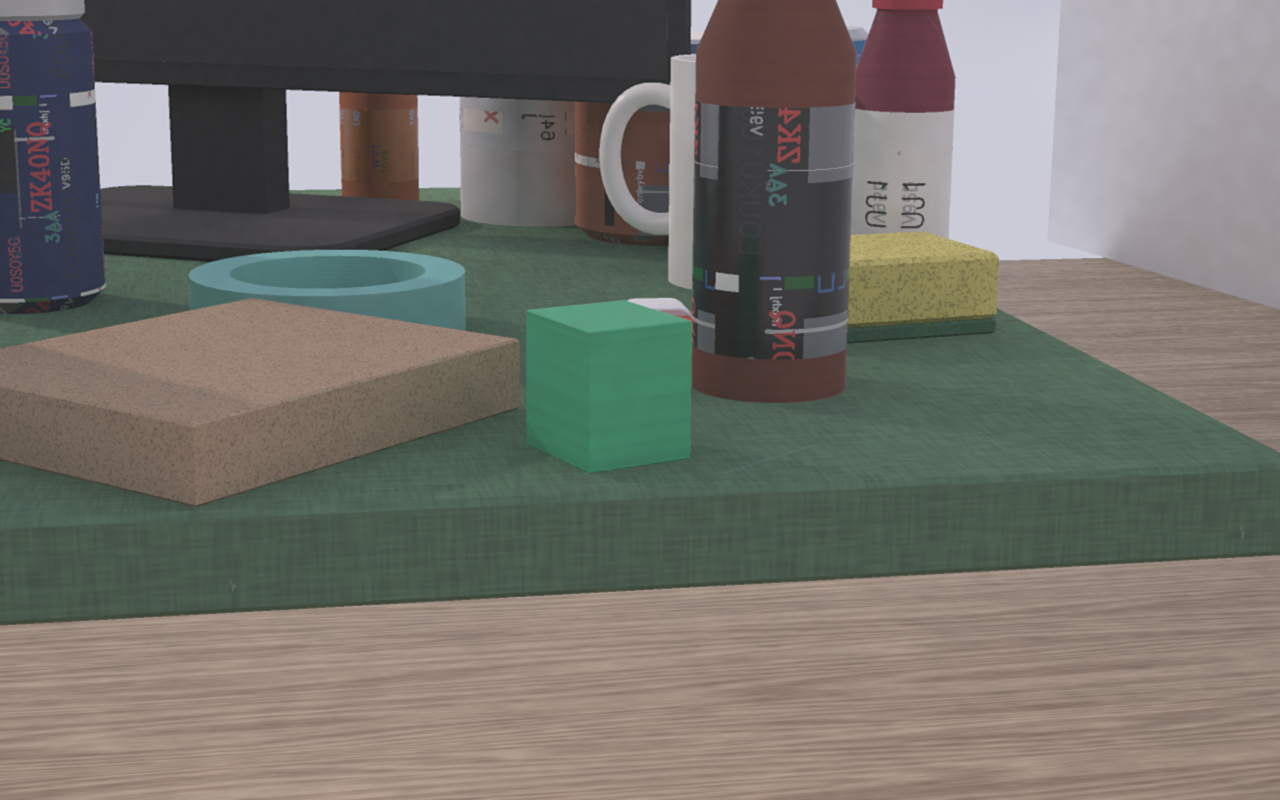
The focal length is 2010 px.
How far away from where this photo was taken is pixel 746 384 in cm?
68.2

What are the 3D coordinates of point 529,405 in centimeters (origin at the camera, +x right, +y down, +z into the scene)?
(-3.4, 0.2, 62.0)

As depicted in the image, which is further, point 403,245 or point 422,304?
point 403,245

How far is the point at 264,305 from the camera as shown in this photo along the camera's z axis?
71.8 centimetres

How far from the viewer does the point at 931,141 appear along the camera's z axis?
84.8cm

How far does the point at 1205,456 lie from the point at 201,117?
0.60 meters

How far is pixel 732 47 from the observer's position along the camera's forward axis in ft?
2.17

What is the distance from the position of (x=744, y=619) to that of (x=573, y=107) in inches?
70.06

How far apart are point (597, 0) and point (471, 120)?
0.15 metres

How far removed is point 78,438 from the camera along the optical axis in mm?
577

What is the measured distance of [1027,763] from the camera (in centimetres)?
230.3

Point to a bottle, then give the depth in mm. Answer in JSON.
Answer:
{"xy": [903, 122], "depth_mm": 844}

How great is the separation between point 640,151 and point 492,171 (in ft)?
0.36

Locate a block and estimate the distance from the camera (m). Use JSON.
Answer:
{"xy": [608, 385], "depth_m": 0.589}

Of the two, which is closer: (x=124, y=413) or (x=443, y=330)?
(x=124, y=413)

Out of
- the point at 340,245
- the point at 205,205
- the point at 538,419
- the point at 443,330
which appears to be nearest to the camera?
the point at 538,419

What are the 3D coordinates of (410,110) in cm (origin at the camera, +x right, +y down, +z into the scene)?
(-12.8, -16.2, 112.7)

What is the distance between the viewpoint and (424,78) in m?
0.98

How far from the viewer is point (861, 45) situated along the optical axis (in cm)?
94.3
